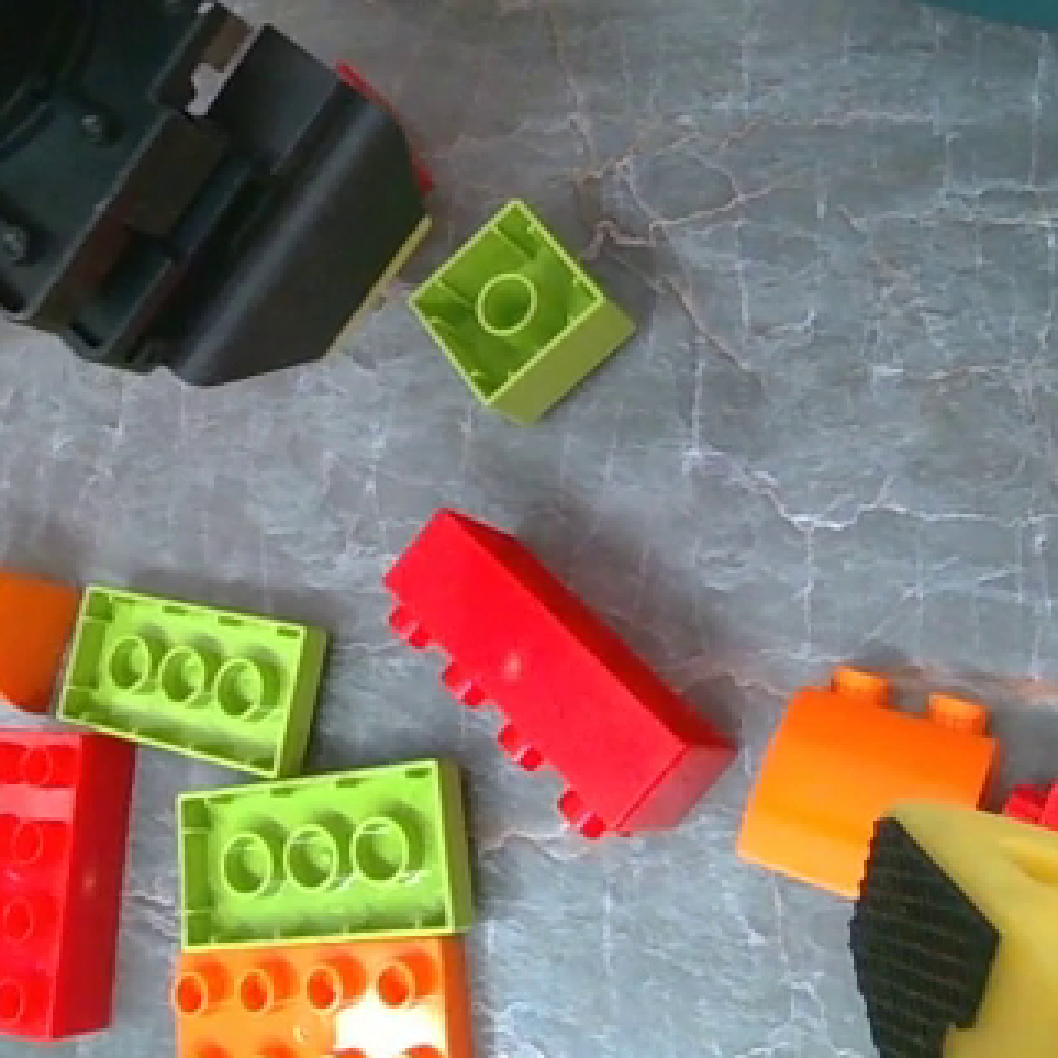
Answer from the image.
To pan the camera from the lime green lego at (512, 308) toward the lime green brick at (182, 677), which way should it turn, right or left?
left
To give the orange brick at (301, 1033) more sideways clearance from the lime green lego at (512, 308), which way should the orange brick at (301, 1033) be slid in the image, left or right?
left
